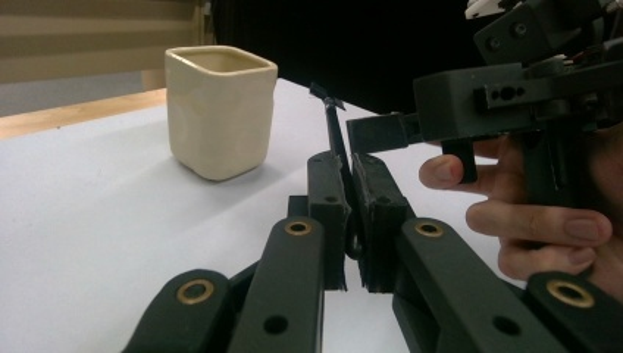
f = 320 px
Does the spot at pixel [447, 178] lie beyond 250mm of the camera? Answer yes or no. No
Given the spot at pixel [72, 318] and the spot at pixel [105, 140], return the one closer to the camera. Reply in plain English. Going with the spot at pixel [72, 318].
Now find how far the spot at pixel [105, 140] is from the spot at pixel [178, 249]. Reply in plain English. It comes to 184mm.
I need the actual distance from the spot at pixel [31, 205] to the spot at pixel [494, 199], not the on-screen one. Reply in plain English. Straight line: 332mm.
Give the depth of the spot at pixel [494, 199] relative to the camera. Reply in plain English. Roughly 191mm.
